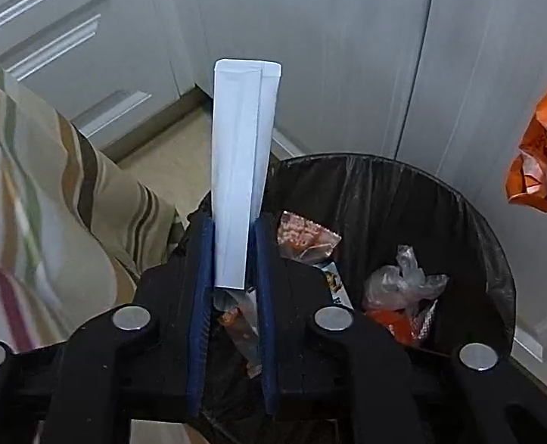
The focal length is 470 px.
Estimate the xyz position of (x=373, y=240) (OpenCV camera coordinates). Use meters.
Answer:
(0.092, 0.019, 0.429)

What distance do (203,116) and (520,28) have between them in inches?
26.87

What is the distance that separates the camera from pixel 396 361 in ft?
0.238

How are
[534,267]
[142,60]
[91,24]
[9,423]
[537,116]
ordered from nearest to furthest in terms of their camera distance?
[9,423]
[537,116]
[534,267]
[91,24]
[142,60]

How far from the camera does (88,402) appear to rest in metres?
0.060

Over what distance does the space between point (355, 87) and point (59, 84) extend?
1.372ft

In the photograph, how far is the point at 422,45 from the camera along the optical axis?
34.0cm

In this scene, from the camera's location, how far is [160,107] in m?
0.775

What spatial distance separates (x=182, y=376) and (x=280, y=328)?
0.066 feet

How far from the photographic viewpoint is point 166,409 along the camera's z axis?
70 mm

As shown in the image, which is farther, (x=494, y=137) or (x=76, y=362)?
(x=494, y=137)

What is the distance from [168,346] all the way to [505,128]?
33.2 cm

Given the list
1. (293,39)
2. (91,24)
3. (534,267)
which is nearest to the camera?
(534,267)

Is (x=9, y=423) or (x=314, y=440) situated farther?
(x=314, y=440)

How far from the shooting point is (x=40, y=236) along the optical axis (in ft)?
0.723

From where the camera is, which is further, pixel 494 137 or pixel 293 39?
pixel 293 39

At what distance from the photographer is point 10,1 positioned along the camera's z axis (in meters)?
0.451

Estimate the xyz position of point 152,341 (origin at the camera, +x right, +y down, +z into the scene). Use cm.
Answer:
(-2.0, 2.2, 7.9)

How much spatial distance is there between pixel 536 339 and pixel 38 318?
0.508 meters

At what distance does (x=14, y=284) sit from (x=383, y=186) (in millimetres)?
316

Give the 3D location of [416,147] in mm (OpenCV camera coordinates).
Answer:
(139, -68, 436)

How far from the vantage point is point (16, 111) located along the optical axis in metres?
0.271

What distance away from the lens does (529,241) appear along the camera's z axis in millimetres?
390
